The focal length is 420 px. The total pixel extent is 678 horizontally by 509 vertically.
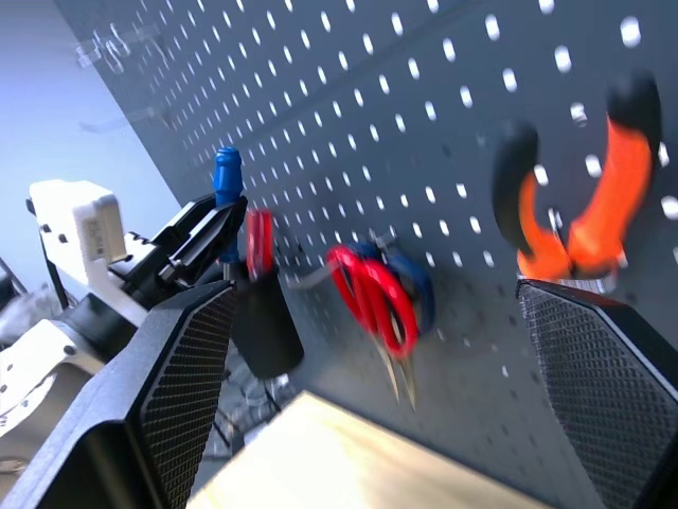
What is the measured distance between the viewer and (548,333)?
0.305 feet

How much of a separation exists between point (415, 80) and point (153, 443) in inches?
8.17

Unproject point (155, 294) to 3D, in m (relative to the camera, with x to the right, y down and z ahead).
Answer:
(-0.114, 0.026, 0.261)

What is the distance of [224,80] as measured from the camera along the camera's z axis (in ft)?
1.136

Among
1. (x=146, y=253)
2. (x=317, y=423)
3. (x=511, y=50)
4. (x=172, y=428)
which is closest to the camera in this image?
(x=172, y=428)

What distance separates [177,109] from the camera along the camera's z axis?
441 millimetres

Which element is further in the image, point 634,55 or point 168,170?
point 168,170

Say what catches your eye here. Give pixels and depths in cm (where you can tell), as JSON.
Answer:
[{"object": "red-handled", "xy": [259, 241], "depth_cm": 38.6}, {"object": "black cup", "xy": [265, 325]}]

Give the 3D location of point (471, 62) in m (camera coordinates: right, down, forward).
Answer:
(0.063, -0.089, 0.191)

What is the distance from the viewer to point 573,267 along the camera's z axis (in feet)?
0.593

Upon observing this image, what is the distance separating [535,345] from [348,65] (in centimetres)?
20.1

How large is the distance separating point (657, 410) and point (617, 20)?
0.145 m

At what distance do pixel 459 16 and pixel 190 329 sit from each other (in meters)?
0.182

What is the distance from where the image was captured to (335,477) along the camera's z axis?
1.612 ft

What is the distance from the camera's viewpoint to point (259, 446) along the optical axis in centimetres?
61.4

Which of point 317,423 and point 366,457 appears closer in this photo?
point 366,457

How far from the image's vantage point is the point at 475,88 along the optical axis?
0.196 meters

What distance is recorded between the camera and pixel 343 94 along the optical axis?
0.848ft
